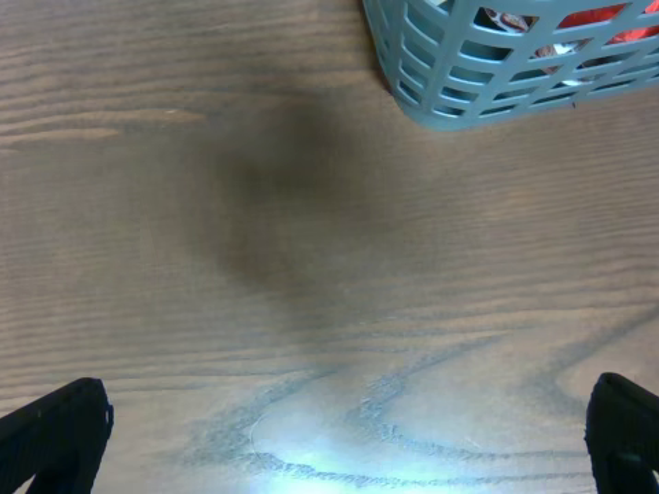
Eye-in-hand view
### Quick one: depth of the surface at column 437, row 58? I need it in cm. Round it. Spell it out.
Twenty centimetres.

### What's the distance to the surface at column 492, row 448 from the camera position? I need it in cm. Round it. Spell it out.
Twenty-eight centimetres.

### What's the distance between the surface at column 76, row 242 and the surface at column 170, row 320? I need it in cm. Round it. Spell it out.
Nine centimetres.

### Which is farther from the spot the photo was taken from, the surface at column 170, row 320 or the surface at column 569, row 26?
The surface at column 170, row 320.

